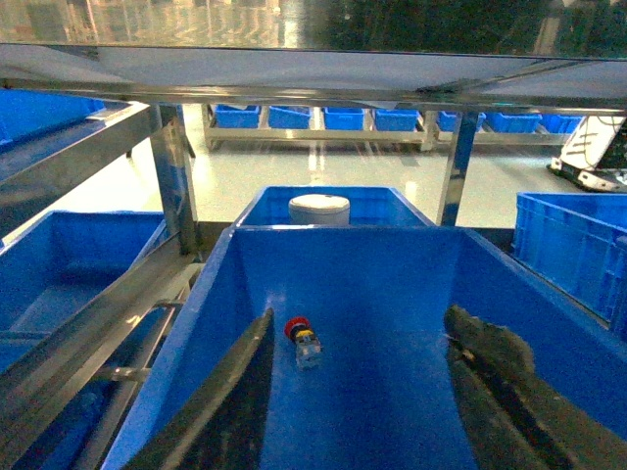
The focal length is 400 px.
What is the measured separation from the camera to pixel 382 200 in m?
0.98

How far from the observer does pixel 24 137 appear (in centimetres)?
58.4

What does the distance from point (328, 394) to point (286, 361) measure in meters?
0.08

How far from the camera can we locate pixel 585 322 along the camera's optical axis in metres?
0.34

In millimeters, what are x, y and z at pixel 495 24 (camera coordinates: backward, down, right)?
(-122, -69, 54)

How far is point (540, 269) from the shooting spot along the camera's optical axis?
0.88 meters

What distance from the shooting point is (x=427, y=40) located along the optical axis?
0.12 metres

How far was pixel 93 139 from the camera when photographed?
60.7 centimetres

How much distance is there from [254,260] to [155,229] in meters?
0.62

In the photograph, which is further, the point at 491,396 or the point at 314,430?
the point at 314,430

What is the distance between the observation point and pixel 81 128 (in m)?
0.65

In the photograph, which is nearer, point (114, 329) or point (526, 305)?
point (526, 305)

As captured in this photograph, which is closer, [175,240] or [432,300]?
[432,300]

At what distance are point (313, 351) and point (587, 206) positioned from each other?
868 millimetres

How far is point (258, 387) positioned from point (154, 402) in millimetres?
186

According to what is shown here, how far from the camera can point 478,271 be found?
519mm

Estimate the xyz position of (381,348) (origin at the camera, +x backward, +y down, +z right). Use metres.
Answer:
(-0.578, 0.152, 0.088)
